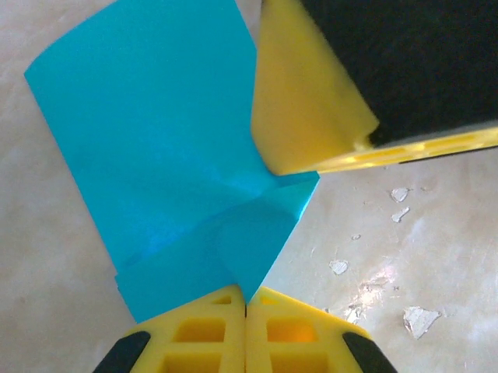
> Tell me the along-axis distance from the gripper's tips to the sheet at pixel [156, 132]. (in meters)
0.068 m
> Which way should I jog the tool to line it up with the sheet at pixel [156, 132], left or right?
left
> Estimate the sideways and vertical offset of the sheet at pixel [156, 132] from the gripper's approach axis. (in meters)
0.041 m left and 0.034 m up
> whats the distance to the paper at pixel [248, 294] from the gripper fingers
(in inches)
0.5 in
